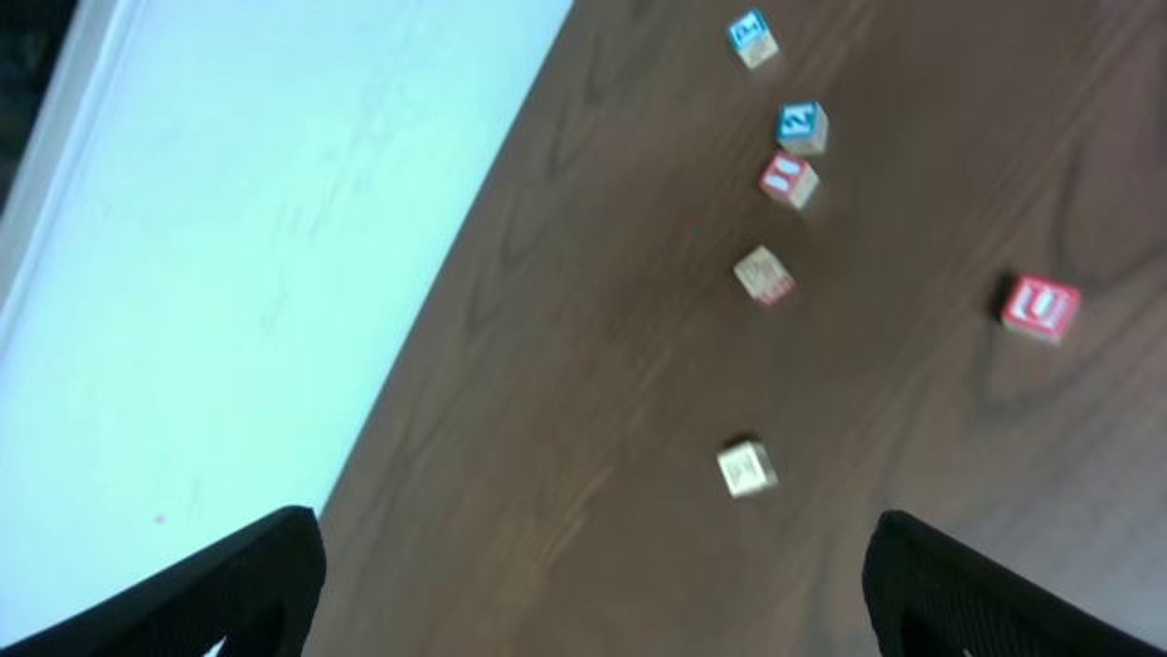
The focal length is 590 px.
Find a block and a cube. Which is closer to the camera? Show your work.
Block: pixel (1043, 302), depth ≈ 35.4 cm
Cube: pixel (768, 281), depth ≈ 45.9 cm
Depths: 35.4 < 45.9
Answer: block
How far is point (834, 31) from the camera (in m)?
0.496
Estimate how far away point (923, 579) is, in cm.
7.9
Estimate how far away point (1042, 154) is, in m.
0.394
